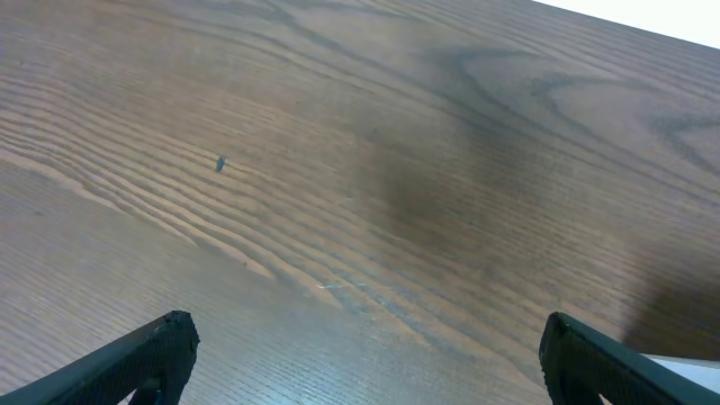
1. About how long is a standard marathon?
A standard marathon is about 42.2 kilometres long.
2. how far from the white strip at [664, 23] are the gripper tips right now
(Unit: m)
0.429 metres
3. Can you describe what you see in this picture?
A dark brown wood-grain surface with a small dark blue-green mark and some faint scratches fills the view, with two black gripper fingers at the bottom and white areas at the top right and bottom right.
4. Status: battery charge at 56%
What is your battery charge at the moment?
My battery charge is at 56%.
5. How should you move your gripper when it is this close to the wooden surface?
Slowly, without scraping the wood
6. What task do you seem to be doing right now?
No clear task; the gripper is open and empty
